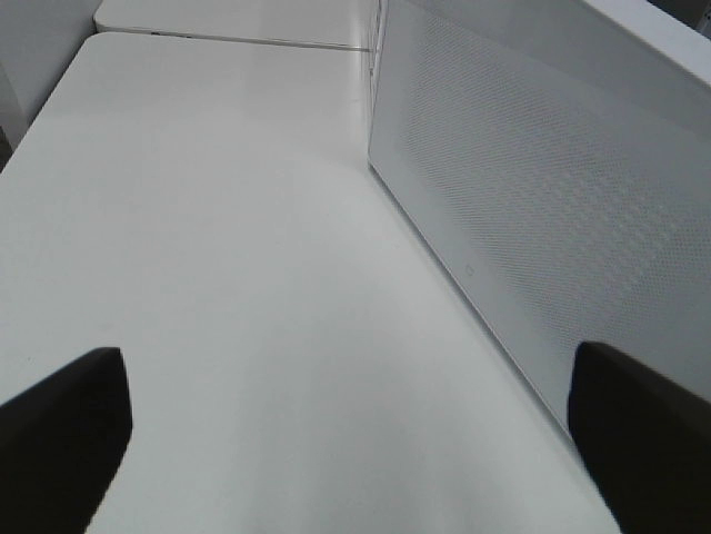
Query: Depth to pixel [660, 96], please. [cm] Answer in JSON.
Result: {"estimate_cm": 23.9}
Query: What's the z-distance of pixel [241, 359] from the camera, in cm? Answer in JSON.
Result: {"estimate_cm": 38.5}
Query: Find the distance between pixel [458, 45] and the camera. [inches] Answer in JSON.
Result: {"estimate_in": 14.3}
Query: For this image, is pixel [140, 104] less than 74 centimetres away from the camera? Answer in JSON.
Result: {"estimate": true}
